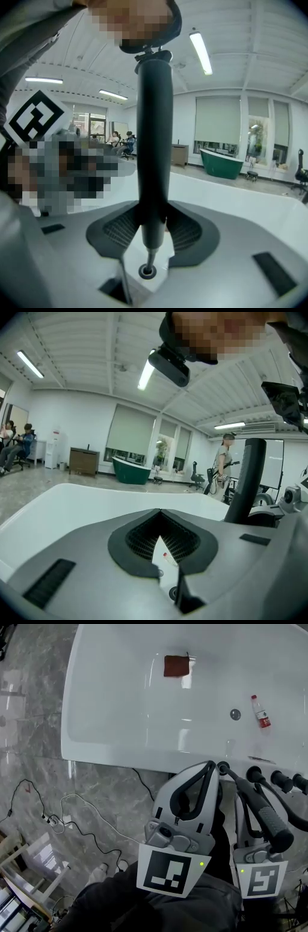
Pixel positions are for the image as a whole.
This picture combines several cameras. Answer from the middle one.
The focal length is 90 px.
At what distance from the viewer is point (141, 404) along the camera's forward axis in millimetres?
2750

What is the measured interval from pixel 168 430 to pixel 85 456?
3.019 m

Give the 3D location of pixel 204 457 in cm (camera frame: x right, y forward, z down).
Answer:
(264.6, 431.7, -42.1)

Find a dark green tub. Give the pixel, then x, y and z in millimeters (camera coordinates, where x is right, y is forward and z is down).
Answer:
(130,472), at (-649, 2498, 194)

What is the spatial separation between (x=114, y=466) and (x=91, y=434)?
1405 millimetres

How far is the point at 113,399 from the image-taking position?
8.435ft

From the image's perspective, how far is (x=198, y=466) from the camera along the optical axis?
4.255 meters

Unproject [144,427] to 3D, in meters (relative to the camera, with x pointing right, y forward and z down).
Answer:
(-0.376, 3.207, -1.446)

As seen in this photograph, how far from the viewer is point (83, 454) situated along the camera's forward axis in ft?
6.751

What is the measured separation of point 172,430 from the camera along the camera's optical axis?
3593 millimetres

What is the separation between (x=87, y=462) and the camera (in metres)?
2.140

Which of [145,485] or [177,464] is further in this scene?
[177,464]

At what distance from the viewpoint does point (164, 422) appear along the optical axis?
3399mm

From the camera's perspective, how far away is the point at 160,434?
3.431 m

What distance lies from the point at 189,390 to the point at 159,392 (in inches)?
37.20

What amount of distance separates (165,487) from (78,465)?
2.692 meters

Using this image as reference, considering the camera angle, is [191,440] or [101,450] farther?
[191,440]

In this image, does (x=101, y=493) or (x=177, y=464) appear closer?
(x=101, y=493)
